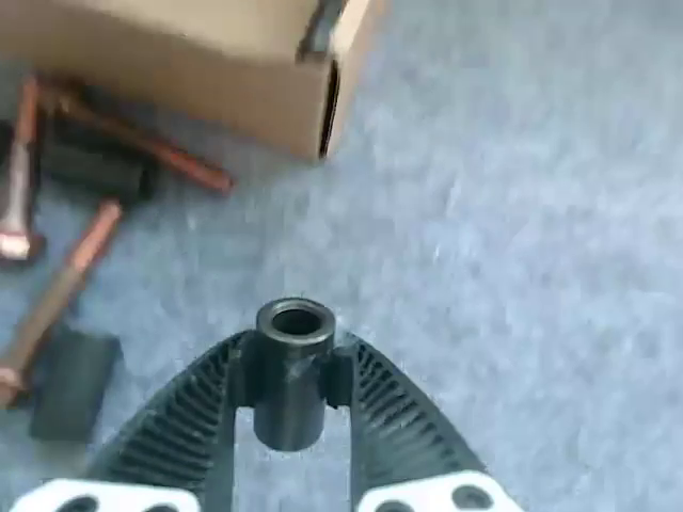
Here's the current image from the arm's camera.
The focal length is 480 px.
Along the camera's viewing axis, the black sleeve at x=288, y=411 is 109 mm out.
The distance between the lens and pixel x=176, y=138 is 170 mm.
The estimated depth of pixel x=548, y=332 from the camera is 160 mm.
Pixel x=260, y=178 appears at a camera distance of 167 mm.
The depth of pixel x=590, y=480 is 150 mm.
